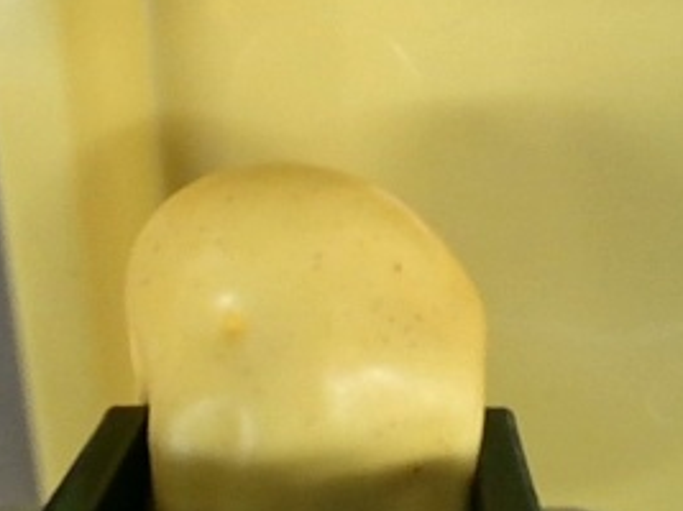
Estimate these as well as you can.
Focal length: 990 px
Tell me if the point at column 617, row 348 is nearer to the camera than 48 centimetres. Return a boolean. true
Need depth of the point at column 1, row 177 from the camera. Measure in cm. 19.5 centimetres from the camera.
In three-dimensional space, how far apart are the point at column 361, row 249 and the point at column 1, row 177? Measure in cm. Somewhere around 8.9 centimetres.
